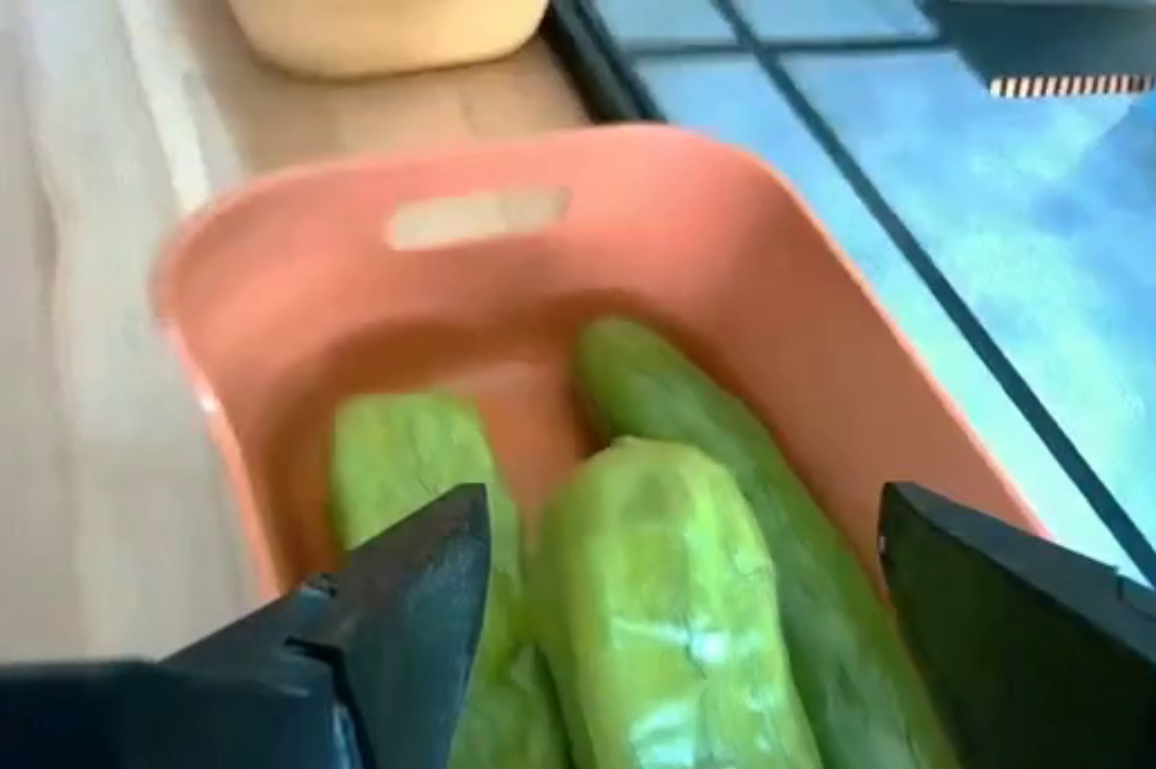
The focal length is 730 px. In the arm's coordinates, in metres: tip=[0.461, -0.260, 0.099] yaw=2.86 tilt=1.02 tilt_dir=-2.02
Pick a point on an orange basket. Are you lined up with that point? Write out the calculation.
Orange basket: at (231, 291)
Going straight down, the gripper lands at: (639, 583)
Offset right in the image ≈ -0.084 m
Offset up in the image ≈ 0.055 m
Image right, in the arm's axes = (cos(yaw), sin(yaw)) = (cos(2.86), sin(2.86)) = (-0.961, 0.278)
Image up, in the arm's axes = (-sin(yaw), cos(yaw)) = (-0.278, -0.961)
Move = offset right × image right + offset up × image up = -0.084 × (-0.961, 0.278) + 0.055 × (-0.278, -0.961) = (0.065, -0.076) m
Goal = tip + move = (0.461, -0.260) + (0.065, -0.076) = (0.526, -0.336) m
Length of the move = √(0.065² + (-0.076)²) = 0.100 m
Lined up (within 0.02 m)? 0.100 ≥ 0.02, so no
